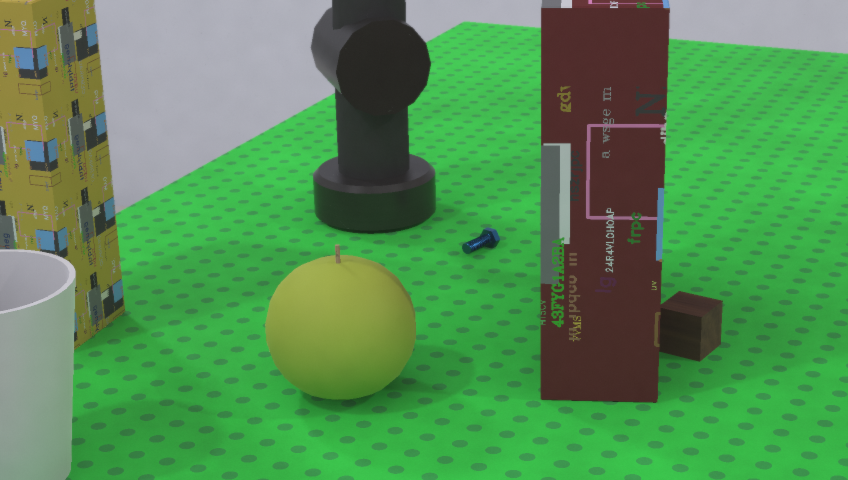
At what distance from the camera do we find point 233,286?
3.407 ft

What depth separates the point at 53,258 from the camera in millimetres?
805

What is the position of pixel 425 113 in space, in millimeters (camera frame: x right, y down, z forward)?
(1, -109, 1390)

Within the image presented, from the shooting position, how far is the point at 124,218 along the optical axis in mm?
1163

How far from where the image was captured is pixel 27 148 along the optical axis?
908 millimetres

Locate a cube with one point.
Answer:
(690, 325)

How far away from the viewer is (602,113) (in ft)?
2.674

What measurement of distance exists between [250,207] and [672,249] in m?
0.311

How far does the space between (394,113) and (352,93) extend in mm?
34

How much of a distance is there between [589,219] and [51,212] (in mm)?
309

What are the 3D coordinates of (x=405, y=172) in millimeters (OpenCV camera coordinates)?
(-13, -48, 1135)

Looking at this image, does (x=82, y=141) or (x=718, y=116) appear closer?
(x=82, y=141)

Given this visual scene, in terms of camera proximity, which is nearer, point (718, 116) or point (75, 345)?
point (75, 345)

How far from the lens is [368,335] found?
84.4 cm

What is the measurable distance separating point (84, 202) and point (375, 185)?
0.769 feet

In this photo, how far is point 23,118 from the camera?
90.2 centimetres

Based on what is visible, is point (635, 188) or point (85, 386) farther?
point (85, 386)

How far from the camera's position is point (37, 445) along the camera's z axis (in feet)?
2.566
